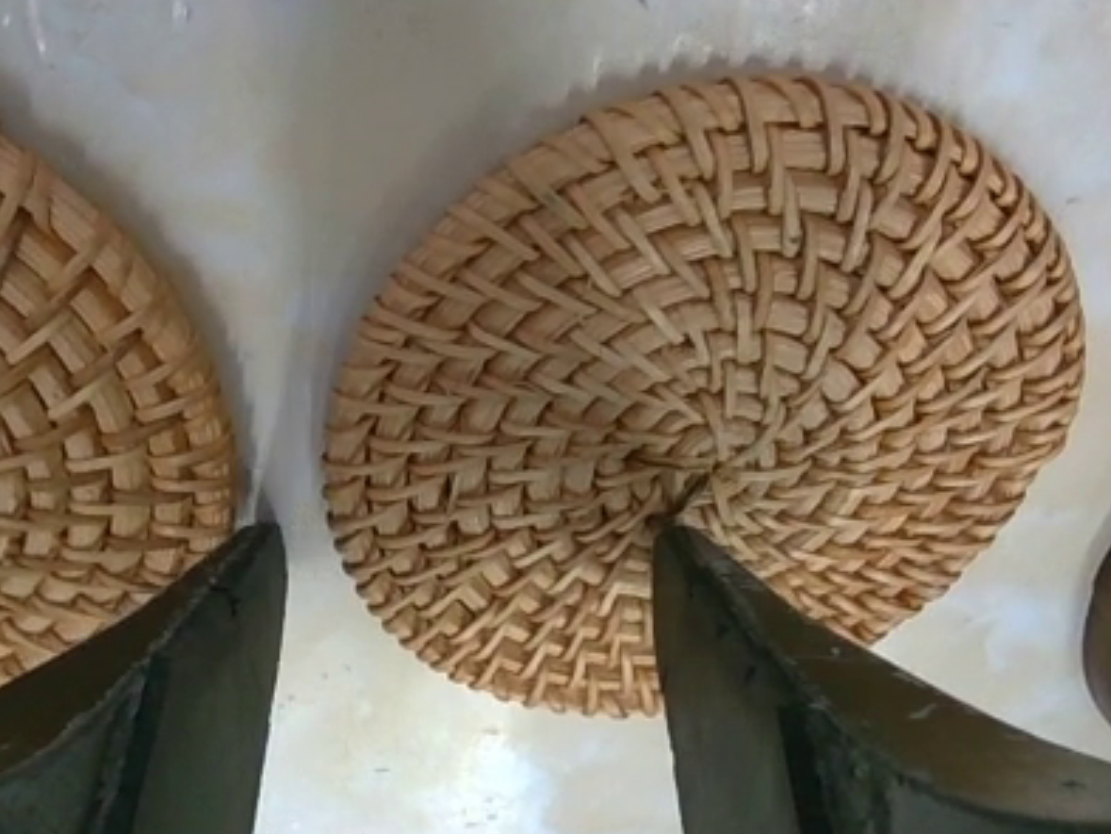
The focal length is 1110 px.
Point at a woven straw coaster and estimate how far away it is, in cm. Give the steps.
Position in the image: (770, 312)
Endpoints: (329, 506), (1069, 269)
Size in pixels = √((1069 − 329)² + (506 − 269)²) = 777 px
Real size ≈ 9.8 cm
Distance = focal length × real size / size in pixels = 1110 × 9.8 / 777 = 14.0 cm
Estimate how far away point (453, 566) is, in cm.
15.3
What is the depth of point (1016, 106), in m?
0.127
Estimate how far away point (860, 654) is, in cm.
9.9
